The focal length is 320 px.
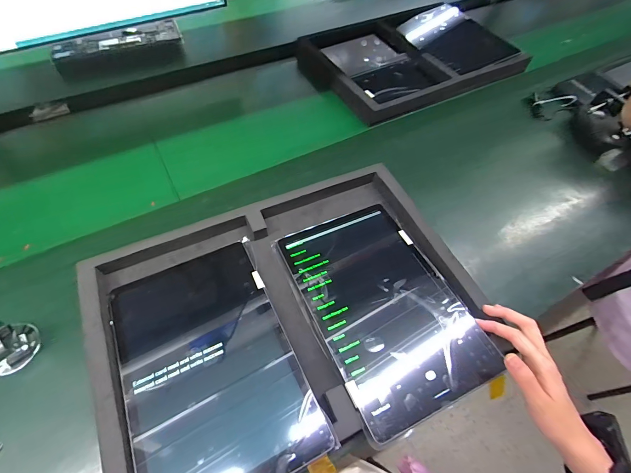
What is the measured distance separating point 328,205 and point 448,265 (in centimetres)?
18.7

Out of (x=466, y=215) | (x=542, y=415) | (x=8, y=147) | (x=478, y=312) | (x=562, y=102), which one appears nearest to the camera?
(x=542, y=415)

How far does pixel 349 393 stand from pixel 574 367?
0.997 meters

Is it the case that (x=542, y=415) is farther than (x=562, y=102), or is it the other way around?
(x=562, y=102)

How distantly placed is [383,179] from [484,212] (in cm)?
20.6

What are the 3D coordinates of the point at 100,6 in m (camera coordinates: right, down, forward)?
(-0.378, -0.404, 0.550)

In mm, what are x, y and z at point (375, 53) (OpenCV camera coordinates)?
(134, -409, 716)

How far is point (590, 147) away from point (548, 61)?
1.187 ft

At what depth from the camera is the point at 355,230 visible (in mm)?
455

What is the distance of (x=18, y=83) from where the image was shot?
2.878ft

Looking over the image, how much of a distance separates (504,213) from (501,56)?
343 mm

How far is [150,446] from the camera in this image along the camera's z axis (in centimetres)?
28.4

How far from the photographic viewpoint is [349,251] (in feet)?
1.409

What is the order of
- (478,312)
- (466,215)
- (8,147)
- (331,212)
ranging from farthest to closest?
(8,147), (466,215), (331,212), (478,312)

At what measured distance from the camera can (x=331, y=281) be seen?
15.82 inches

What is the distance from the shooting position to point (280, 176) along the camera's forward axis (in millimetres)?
487

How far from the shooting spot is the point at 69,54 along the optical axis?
0.633 meters

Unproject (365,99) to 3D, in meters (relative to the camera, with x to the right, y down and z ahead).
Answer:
(0.094, -0.257, 0.604)

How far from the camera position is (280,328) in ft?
1.171

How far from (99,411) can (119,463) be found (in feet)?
0.162

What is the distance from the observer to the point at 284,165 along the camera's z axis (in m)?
0.482

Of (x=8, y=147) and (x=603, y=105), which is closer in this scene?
(x=603, y=105)

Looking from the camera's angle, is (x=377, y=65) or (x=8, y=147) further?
(x=8, y=147)
